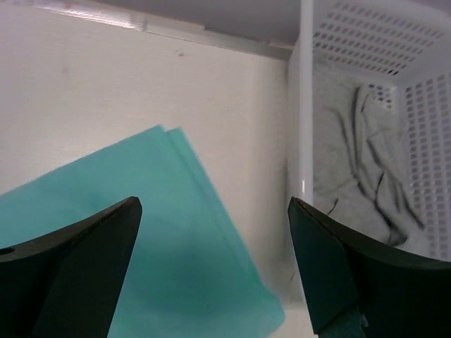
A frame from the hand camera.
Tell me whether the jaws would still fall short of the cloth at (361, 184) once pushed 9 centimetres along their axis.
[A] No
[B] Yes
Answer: B
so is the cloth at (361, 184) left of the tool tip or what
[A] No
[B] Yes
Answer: A
